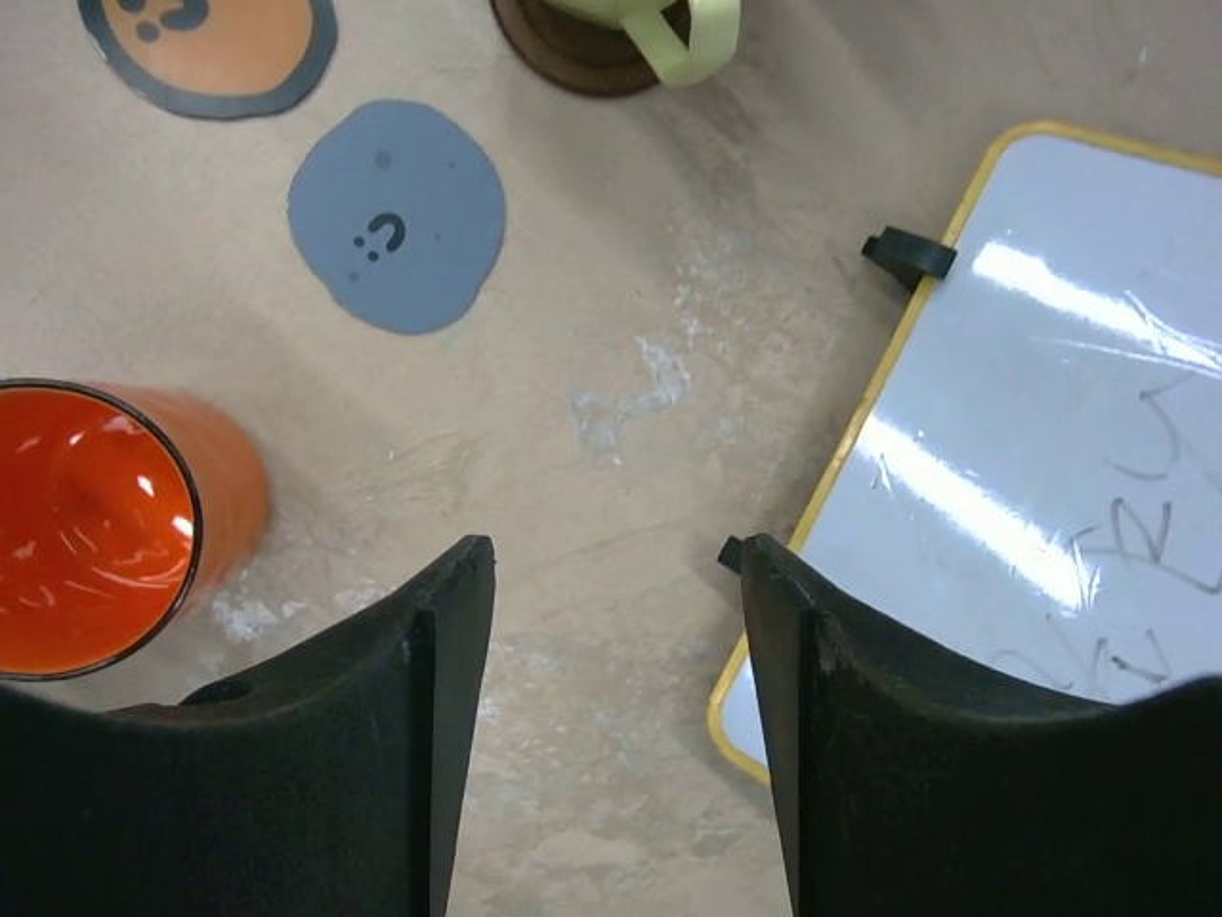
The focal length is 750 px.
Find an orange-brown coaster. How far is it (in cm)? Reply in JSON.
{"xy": [205, 58], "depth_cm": 28.3}
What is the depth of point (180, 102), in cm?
28.3
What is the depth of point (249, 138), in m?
0.290
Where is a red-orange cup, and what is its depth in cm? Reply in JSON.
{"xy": [134, 488], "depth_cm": 28.8}
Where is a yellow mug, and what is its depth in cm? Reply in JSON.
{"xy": [680, 65], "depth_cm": 23.7}
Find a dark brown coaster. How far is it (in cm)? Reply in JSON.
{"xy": [579, 56], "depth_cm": 30.2}
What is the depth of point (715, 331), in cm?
33.0
